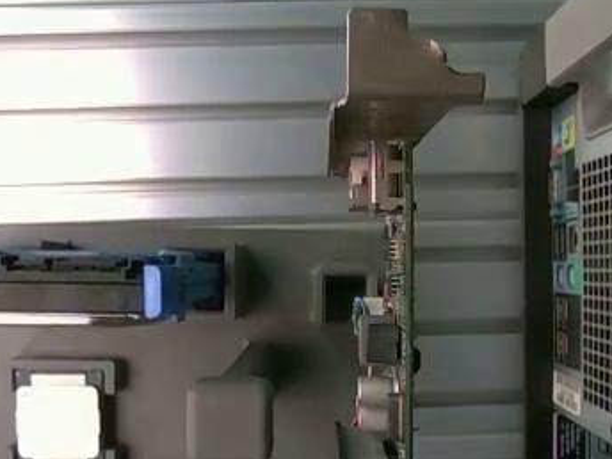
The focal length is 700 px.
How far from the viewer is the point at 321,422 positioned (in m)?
0.37

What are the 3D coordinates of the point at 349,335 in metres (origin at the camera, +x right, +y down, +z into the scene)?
(0.024, 0.057, 0.375)

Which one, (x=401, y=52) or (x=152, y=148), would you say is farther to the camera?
(x=152, y=148)

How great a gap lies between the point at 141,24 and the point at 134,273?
8.13 inches

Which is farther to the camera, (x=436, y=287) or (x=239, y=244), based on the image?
(x=436, y=287)

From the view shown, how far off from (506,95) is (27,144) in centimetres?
26.1

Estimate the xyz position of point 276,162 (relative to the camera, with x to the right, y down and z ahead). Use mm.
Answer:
(-16, -35, 387)

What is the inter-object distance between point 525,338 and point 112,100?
256mm

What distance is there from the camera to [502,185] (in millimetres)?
382

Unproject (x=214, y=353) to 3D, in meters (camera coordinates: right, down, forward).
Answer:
(-0.049, 0.067, 0.377)

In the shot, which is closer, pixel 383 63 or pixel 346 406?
pixel 383 63

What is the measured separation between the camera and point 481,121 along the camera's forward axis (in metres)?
0.38

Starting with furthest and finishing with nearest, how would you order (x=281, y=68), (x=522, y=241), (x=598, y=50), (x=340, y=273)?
(x=281, y=68) > (x=522, y=241) > (x=340, y=273) > (x=598, y=50)

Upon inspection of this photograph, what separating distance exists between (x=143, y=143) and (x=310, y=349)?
0.14 metres

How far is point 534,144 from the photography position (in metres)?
0.36

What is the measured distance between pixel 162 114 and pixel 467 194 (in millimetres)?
171

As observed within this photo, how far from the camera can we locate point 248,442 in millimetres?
235

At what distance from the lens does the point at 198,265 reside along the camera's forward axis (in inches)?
11.43

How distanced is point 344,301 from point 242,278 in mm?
53

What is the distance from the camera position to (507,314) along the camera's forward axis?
379 mm

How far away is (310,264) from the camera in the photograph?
0.38 metres

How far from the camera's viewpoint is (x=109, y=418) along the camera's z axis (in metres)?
0.37

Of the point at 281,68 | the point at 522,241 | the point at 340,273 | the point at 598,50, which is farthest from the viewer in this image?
the point at 281,68
